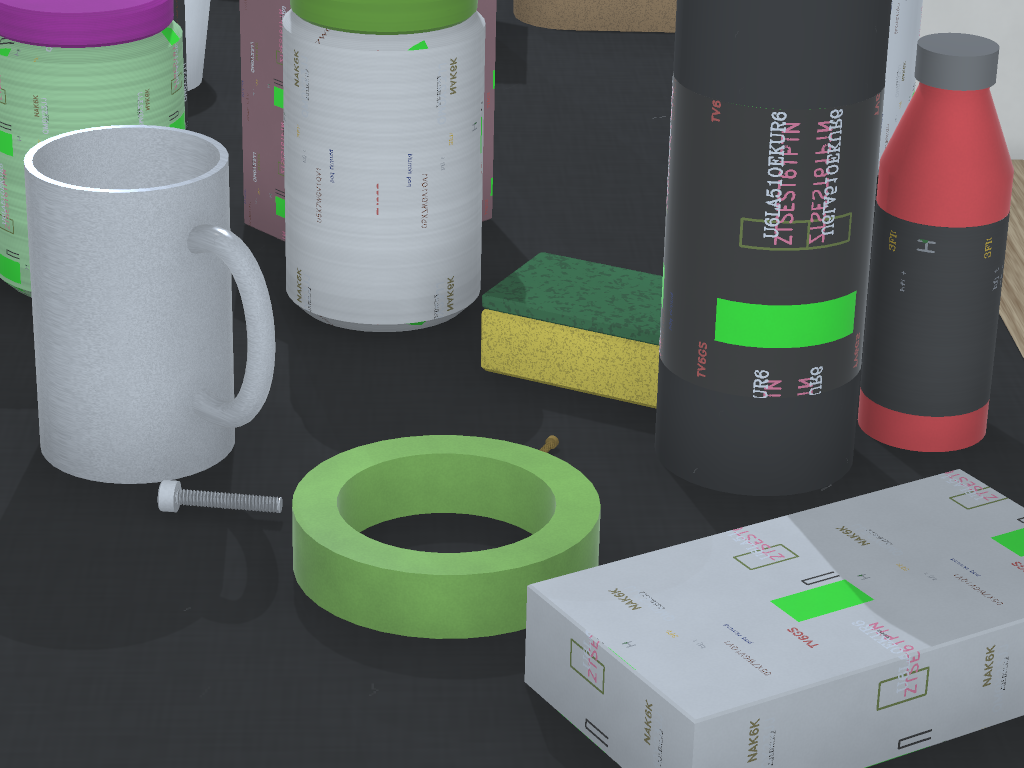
Let me know the depth of the bottle seen at x=938, y=255. Measure in millimetres. A rough figure will do.
Answer: The bottle seen at x=938, y=255 sits about 965 mm away.
distance from camera to the mug seen at x=140, y=304? Measure in millimetres. A rough figure will do.
Answer: Roughly 930 mm.
Distance of the bolt seen at x=211, y=499 relative to the mug seen at x=140, y=304? Measure in millimetres. A rough figure will do.
Answer: ~74 mm
Quick sanity check: the bolt seen at x=211, y=499 more than 700 mm out from the camera? True or false?
Answer: true
I'm checking: point x=275, y=191 further than 760 mm from the camera? True or false?
Answer: true
How far is point x=846, y=329 away from the sponge seen at x=576, y=327? Measure in millimetres. A rough figure will do.
Answer: The distance is about 128 mm.
Is the sponge seen at x=576, y=327 in excess of 430 mm from the lens? True or false?
Answer: true
From the camera's point of view, which is nearer: point x=846, y=329 or point x=986, y=613?
Answer: Point x=986, y=613 is nearer the lens.
